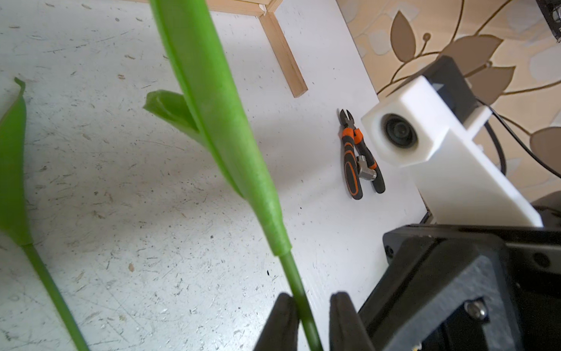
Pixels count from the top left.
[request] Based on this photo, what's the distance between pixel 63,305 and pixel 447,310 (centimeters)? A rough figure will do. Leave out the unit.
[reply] 24
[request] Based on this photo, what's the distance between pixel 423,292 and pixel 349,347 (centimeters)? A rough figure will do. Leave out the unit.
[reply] 5
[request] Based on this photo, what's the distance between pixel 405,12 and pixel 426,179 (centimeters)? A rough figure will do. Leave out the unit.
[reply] 60
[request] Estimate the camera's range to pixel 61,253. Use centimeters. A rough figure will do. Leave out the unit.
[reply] 21
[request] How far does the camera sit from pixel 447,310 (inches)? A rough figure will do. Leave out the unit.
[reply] 4
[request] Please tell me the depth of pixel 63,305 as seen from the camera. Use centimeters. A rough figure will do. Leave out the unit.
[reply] 20
